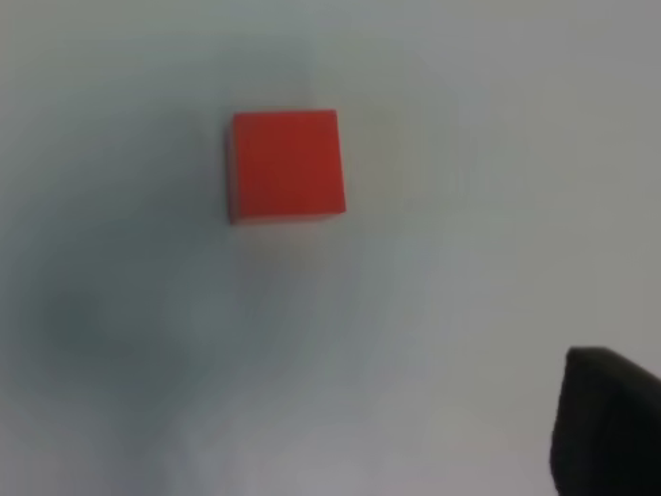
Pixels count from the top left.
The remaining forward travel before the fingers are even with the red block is 18.0 centimeters.
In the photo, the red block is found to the right of the gripper.
